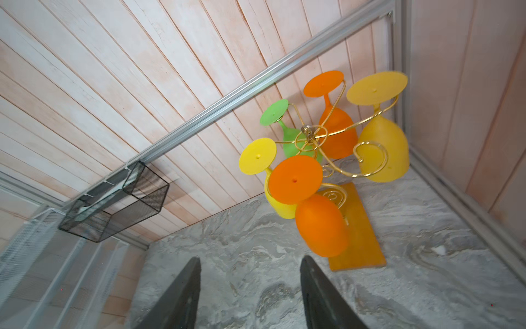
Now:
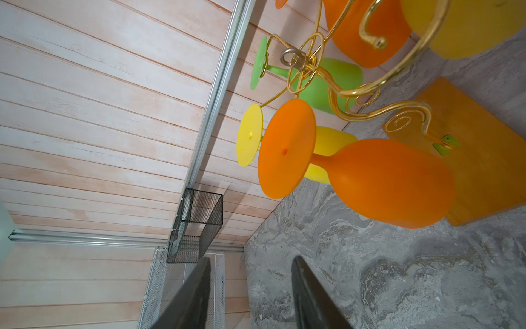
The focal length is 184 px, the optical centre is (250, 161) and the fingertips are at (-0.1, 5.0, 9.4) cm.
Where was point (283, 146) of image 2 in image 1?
[294, 177]
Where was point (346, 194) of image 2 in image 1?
[304, 221]
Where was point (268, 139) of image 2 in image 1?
[283, 167]
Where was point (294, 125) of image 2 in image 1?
[309, 171]
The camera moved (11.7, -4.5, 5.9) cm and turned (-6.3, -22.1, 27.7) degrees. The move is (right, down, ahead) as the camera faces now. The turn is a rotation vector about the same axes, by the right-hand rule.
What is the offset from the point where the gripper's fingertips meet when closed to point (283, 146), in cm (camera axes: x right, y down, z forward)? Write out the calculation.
Match in image 1: (294, 177)
Lens distortion: small
Corrected for the turn = (294, 177) rotated by (6.3, 22.1, -27.7) degrees = (376, 112)
Parallax in x = 376 - 283 = 93 px
Pixels from centre = 376 - 250 = 126 px
Depth = (focal length · move right - pixels from centre · move ahead) / parallax = (184 · 11.7 - 126 · 5.9) / 93 = (2152.8 - 743.4) / 93 = 1409.4 / 93 = 15.2 cm
Right of the camera = (x - centre x) · depth / focal length = (283 - 250) · 15.2 / 184 = 2.7 cm
Down from the camera = (y - centre y) · depth / focal length = (146 - 161) · 15.2 / 184 = -1.2 cm
From the fingertips = (right, down, depth) - fingertips = (2.7, -1.2, 15.2) - (-0.1, 5.0, 9.4) = (2.8, -6.2, 5.8) cm
Between the fingers? no
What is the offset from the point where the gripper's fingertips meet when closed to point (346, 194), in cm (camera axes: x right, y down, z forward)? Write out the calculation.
Match in image 1: (304, 221)
Lens distortion: small
Corrected for the turn = (304, 221) rotated by (6.3, 22.1, -27.7) degrees = (415, 154)
Parallax in x = 415 - 346 = 69 px
Pixels from centre = 415 - 250 = 165 px
Depth = (focal length · move right - pixels from centre · move ahead) / parallax = (184 · 11.7 - 165 · 5.9) / 69 = (2152.8 - 973.5) / 69 = 1179.3 / 69 = 17.1 cm
Right of the camera ≈ 9.0 cm
Down from the camera ≈ 2.8 cm
From the fingertips = (right, down, depth) - fingertips = (9.0, 2.8, 17.1) - (-0.1, 5.0, 9.4) = (9.1, -2.2, 7.7) cm
Between the fingers? no
